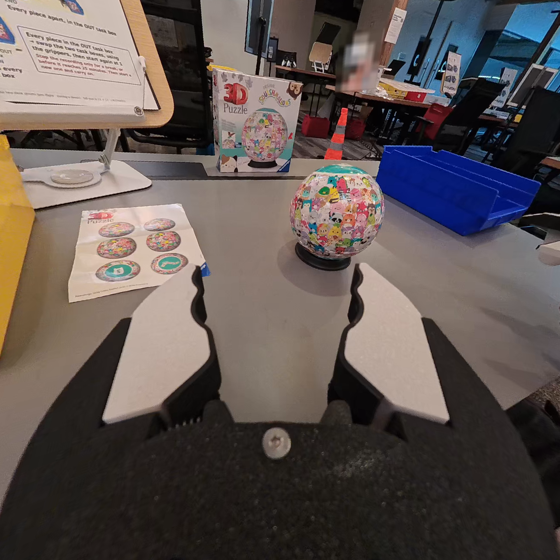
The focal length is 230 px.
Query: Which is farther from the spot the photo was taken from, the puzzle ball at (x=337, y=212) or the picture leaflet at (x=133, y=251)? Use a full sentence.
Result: Given the puzzle ball at (x=337, y=212) and the picture leaflet at (x=133, y=251), the farther one from the lens is the picture leaflet.
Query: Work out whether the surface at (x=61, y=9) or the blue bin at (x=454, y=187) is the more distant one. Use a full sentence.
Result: From the camera's viewpoint, the farther of the surface at (x=61, y=9) and the blue bin at (x=454, y=187) is the blue bin at (x=454, y=187).
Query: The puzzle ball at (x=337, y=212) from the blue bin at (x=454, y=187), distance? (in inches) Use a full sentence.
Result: The blue bin at (x=454, y=187) lies at a distance from the puzzle ball at (x=337, y=212) of about 14.7 inches.
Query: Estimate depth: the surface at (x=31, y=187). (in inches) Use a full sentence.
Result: The surface at (x=31, y=187) has a depth from the camera of 15.7 inches.
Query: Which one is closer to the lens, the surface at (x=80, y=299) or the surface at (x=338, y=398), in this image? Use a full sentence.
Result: Depth-wise, of the surface at (x=80, y=299) and the surface at (x=338, y=398), the nearer is the surface at (x=338, y=398).
